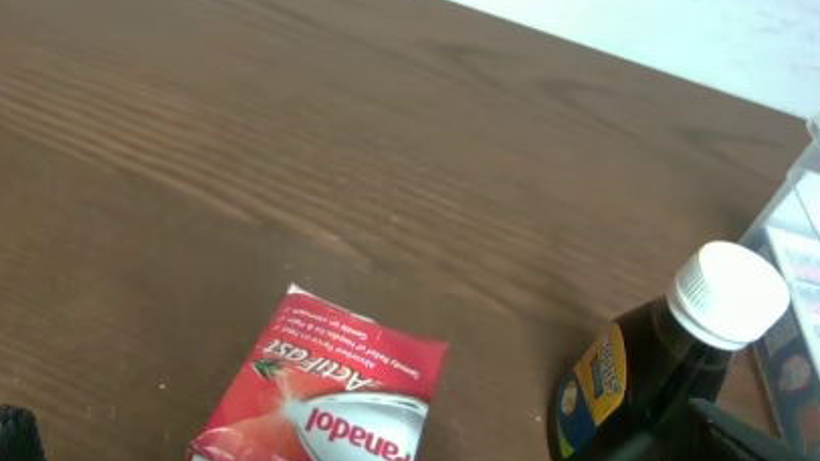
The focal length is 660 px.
Q1. Would a small leftward shift of the gripper, as seen by the wrist camera, take it toward or away from the white cap near (730, 298)?
A. away from
B. toward
A1. A. away from

Q2. In a horizontally flipped print of this photo, which half, right or left, should you tell a friend to check for the dark bottle near (653, 364)?
A. right
B. left
A2. B. left

Q3. When packing items in order from the camera's right side to its left side, would the gripper be packed after the white cap near (730, 298)?
A. yes
B. no
A3. A. yes

Q4. If the dark bottle near (653, 364) were pushed sideways toward the image's nearest edge, would it go right or left?
A. right
B. left
A4. A. right

